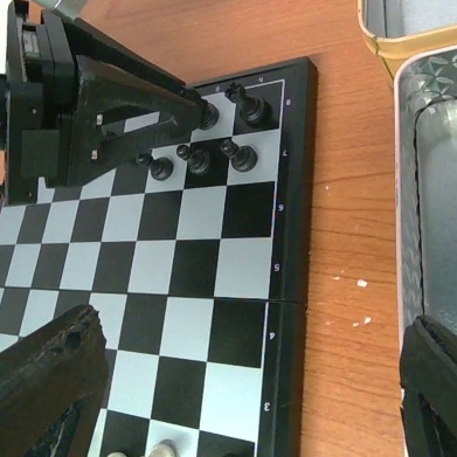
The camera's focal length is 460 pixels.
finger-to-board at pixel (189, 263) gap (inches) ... 6.7
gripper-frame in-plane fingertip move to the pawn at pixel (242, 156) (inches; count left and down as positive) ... (0.3, 1.5)
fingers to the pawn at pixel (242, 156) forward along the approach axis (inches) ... 6.5
